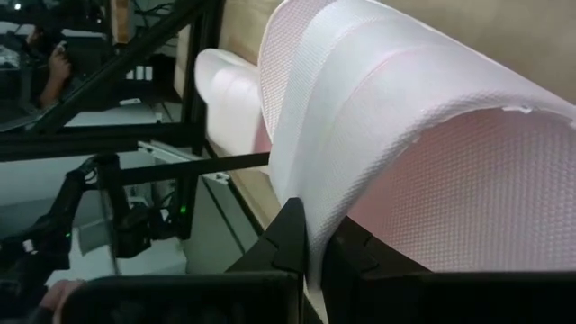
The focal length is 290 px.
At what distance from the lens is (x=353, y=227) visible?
0.08 meters

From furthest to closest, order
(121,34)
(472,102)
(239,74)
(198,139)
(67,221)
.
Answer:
1. (121,34)
2. (67,221)
3. (198,139)
4. (239,74)
5. (472,102)

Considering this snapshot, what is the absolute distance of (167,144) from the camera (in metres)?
0.48

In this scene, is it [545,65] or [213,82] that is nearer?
[545,65]

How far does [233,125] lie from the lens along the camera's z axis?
0.31 meters

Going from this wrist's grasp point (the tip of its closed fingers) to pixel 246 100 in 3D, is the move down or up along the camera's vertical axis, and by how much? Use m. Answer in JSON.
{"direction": "up", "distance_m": 0.077}

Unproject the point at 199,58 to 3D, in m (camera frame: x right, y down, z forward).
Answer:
(-0.119, -0.136, 0.398)

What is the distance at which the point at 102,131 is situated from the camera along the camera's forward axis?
42.1cm

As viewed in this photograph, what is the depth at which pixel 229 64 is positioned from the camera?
34.4 centimetres

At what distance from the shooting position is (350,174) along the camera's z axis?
0.08 metres

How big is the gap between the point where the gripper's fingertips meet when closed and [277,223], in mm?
30

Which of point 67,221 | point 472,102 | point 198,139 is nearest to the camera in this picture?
point 472,102

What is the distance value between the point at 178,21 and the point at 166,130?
0.568 feet

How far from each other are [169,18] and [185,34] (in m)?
0.10

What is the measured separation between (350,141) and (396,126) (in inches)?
0.60

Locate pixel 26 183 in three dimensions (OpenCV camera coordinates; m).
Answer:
(-2.943, 0.276, 3.283)

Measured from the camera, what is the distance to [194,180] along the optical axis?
1.912ft

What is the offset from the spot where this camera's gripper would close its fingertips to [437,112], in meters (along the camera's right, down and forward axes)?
(0.025, -0.030, -0.040)

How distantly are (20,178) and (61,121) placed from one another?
12.843ft

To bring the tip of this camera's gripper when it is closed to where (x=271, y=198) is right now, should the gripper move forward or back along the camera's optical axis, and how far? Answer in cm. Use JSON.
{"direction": "forward", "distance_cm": 24.9}

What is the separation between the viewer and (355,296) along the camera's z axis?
0.06 m

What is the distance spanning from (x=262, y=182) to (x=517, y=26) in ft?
0.96

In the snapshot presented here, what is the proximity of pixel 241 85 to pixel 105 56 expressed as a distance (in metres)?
1.46

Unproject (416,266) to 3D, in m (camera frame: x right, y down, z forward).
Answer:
(0.027, 0.023, 0.061)

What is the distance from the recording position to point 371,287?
0.173 ft

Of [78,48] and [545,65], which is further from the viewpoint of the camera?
[78,48]

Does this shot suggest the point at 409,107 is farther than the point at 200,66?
No
